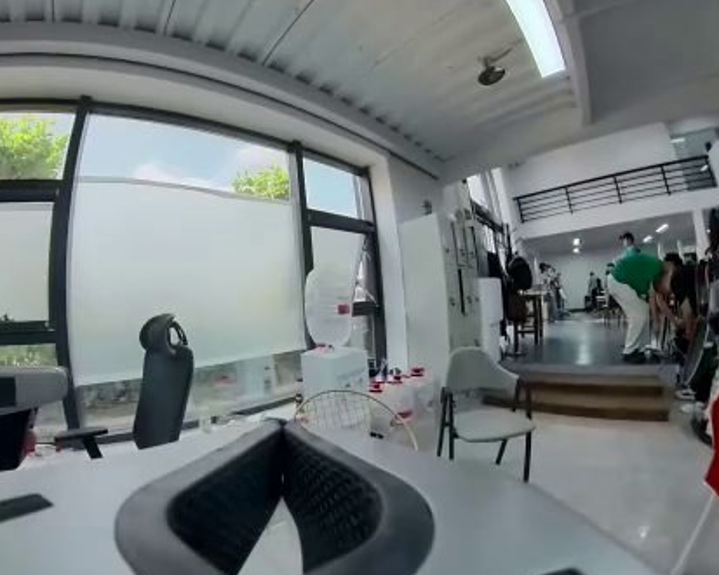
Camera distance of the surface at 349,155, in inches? 99.5
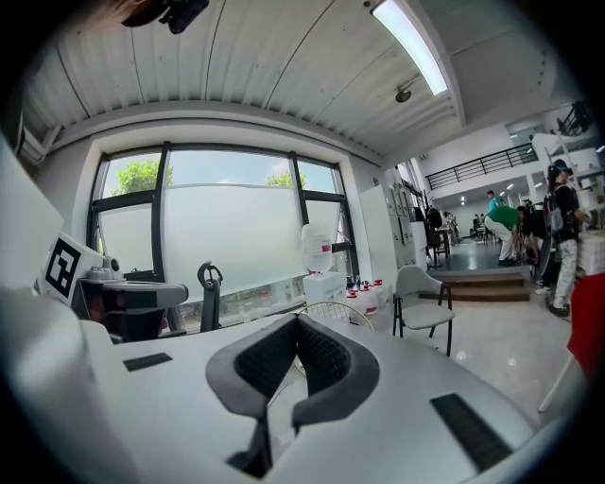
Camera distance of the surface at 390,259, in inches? 69.9
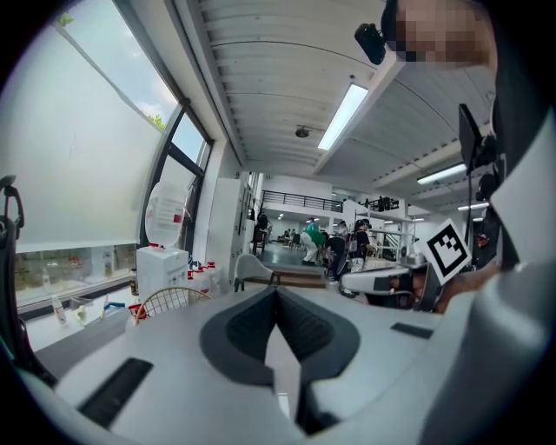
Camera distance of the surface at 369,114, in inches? 52.0
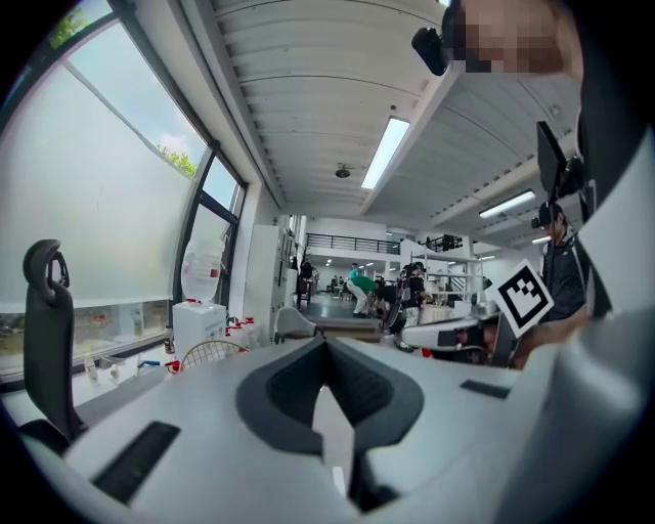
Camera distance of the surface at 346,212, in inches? 134.6
